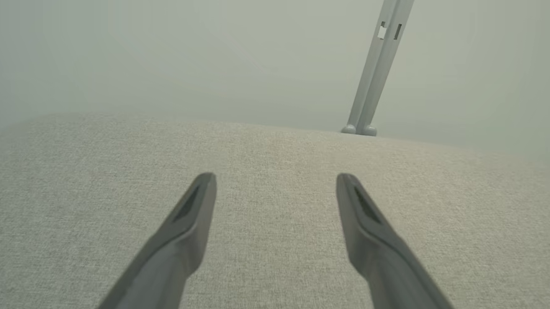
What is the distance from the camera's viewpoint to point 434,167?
401 mm

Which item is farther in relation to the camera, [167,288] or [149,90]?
[149,90]

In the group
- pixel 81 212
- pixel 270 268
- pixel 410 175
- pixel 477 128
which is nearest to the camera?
pixel 270 268

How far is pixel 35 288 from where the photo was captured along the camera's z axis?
0.614ft

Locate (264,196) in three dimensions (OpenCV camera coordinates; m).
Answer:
(-0.010, 0.041, 0.295)

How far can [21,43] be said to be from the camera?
631mm

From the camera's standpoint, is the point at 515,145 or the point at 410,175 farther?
the point at 515,145

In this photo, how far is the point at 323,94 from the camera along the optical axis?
0.766m

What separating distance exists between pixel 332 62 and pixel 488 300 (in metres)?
0.601

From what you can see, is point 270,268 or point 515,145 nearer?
point 270,268

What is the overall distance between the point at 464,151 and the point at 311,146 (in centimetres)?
26.0

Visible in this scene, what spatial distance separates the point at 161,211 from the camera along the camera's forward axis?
10.17 inches

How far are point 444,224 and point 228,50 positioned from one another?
568 mm

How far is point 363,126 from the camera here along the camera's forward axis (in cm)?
82.9

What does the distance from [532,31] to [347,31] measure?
46.9 centimetres

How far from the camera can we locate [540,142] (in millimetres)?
920

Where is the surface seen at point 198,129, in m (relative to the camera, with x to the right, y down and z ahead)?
(-0.103, -0.035, 0.413)

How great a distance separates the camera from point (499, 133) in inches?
35.05

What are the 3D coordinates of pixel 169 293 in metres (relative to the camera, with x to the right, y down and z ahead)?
(-0.025, 0.033, 0.069)

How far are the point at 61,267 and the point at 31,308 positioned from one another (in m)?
0.031

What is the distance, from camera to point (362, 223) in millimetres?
80

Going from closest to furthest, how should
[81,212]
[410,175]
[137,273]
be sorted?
1. [137,273]
2. [81,212]
3. [410,175]
